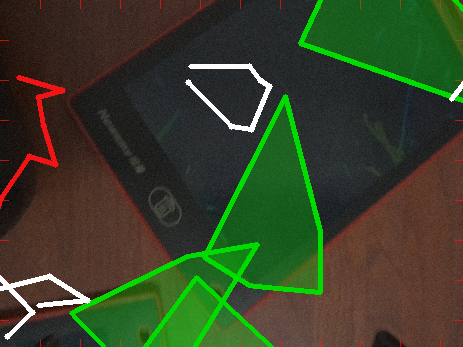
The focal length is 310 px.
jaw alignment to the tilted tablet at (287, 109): Right: 4 cm and up: 3 cm.
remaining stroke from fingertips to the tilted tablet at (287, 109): 11 cm.
